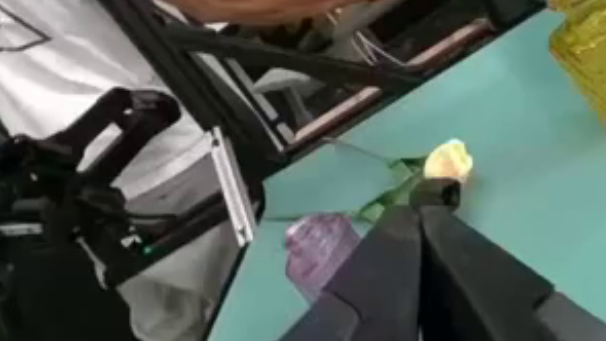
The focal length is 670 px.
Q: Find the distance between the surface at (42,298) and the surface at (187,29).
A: about 83.7 inches
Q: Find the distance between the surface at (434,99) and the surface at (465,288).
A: about 25.9 inches
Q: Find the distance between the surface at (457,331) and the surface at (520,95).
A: about 21.6 inches
